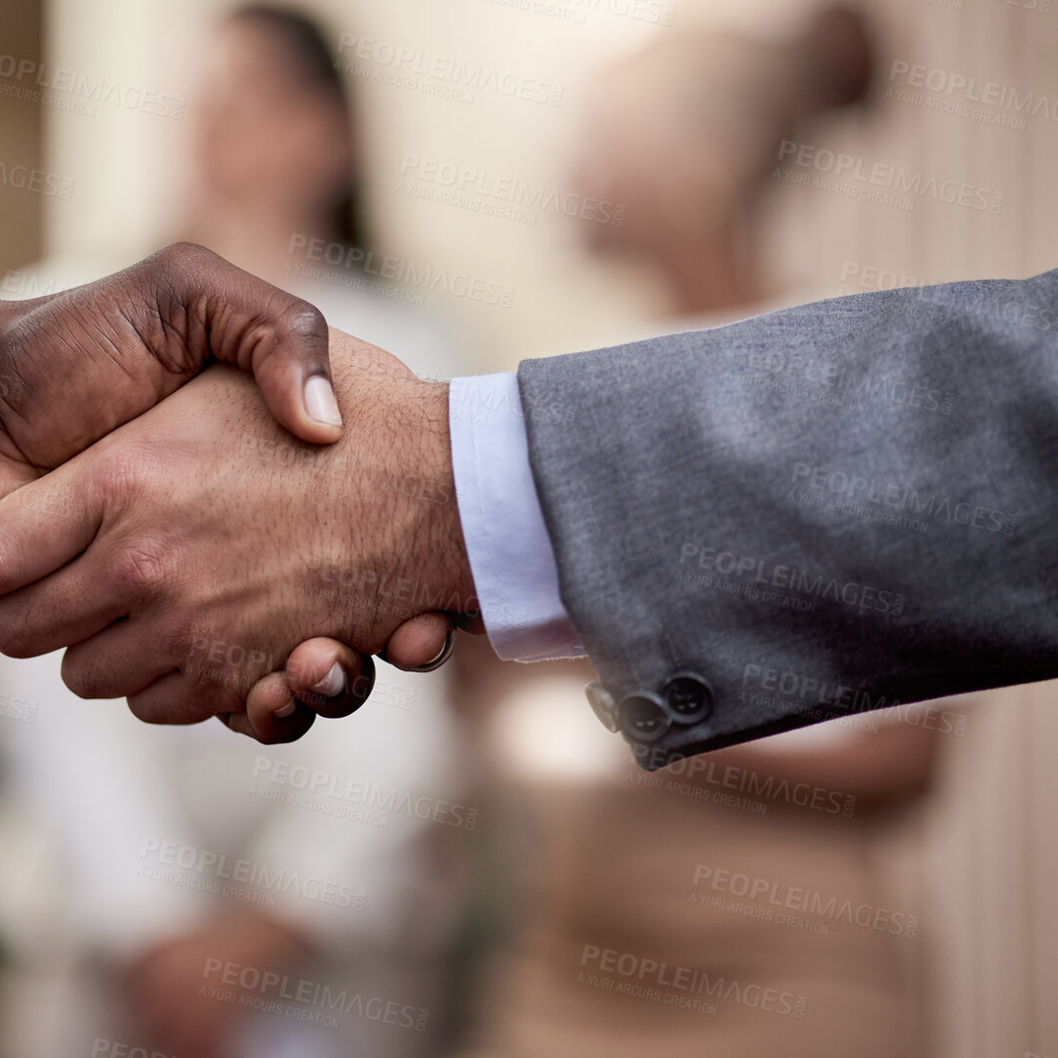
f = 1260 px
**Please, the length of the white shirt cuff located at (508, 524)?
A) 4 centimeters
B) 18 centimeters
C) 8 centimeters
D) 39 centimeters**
C

